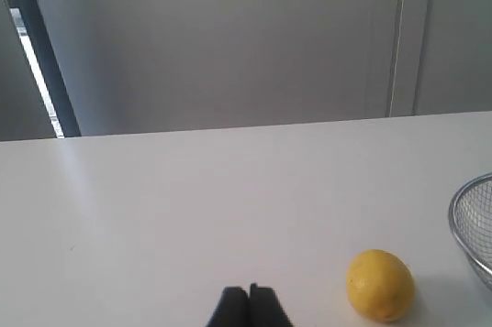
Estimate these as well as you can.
Prompt: Is the width of the lemon above 0.08m?
Response: No

